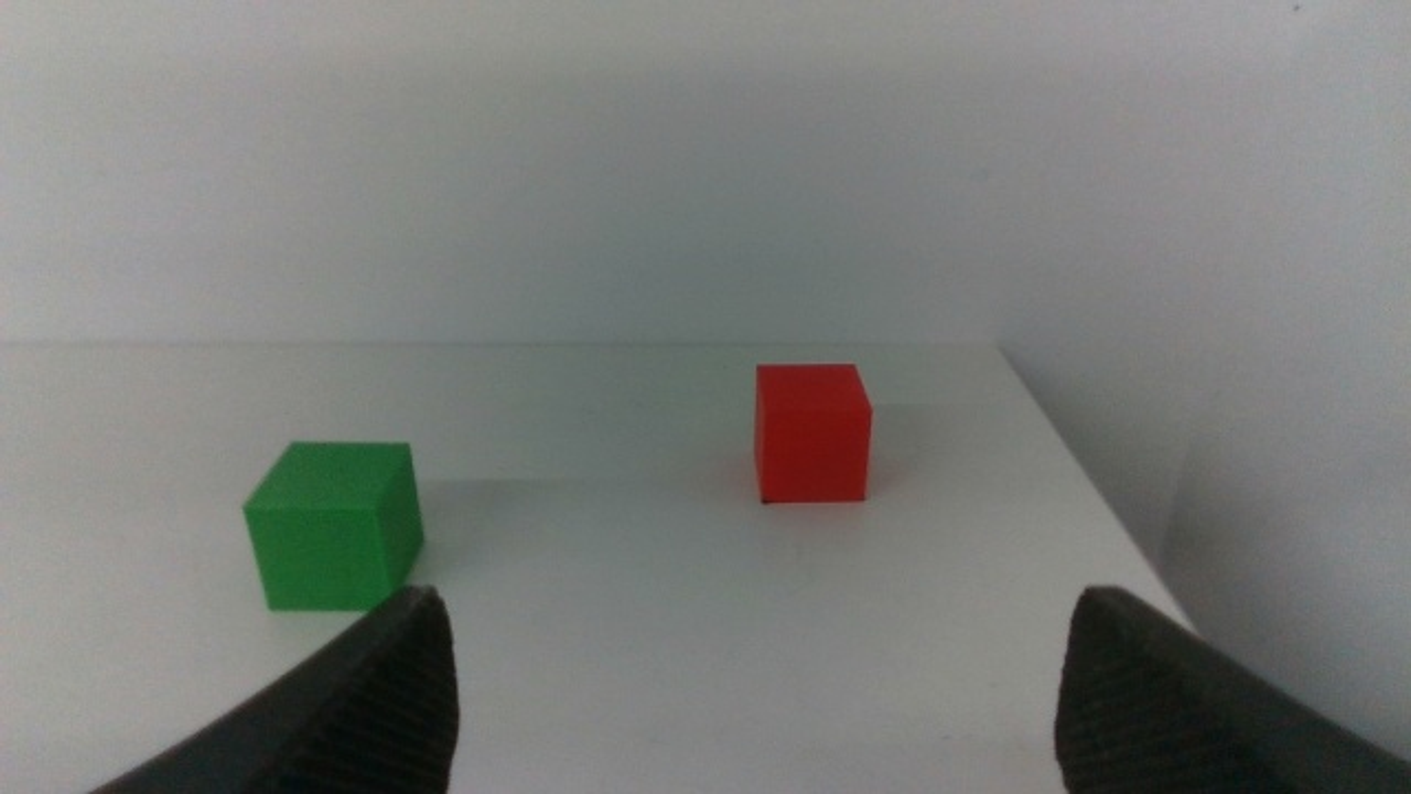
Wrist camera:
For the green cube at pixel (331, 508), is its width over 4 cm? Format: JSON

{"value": true}

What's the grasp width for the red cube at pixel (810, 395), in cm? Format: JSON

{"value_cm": 5.3}

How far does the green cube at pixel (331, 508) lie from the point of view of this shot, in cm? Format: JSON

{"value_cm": 38.9}

